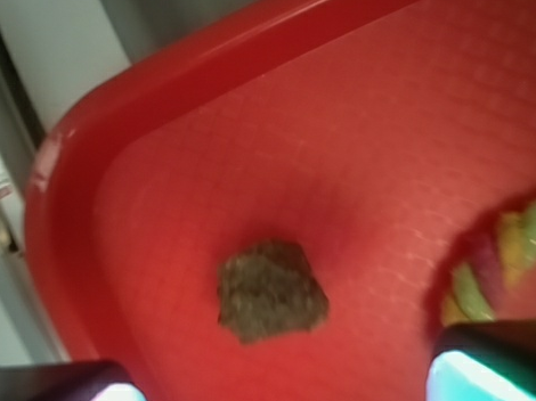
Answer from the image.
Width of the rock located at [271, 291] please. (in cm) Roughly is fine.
It's about 3cm across.

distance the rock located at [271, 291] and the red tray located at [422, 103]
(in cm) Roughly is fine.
roughly 8cm

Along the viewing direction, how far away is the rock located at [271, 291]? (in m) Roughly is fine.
0.11m.

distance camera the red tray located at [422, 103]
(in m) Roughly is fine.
Roughly 0.13m from the viewpoint.

